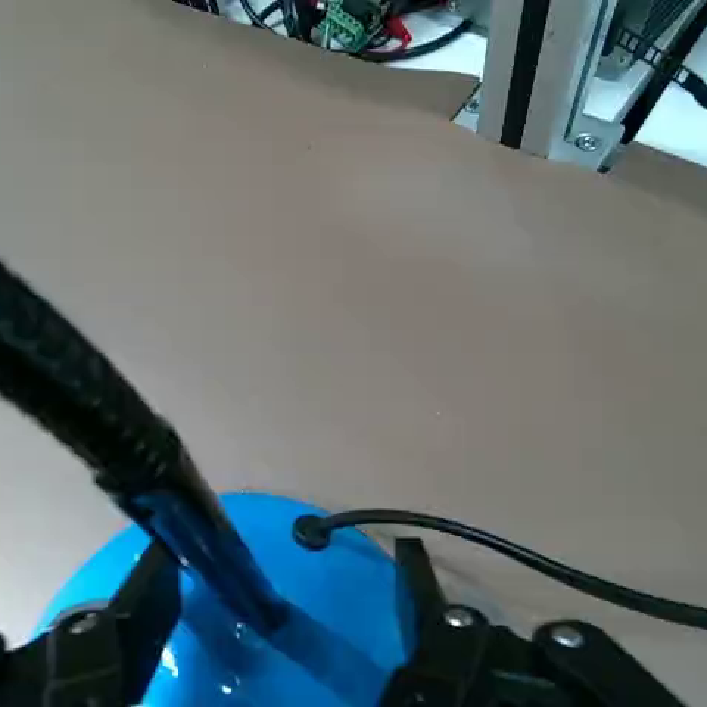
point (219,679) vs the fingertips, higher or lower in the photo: Lower.
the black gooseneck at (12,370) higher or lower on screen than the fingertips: Higher.
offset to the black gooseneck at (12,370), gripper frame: Left by 1 inch, up by 3 inches, back by 4 inches.
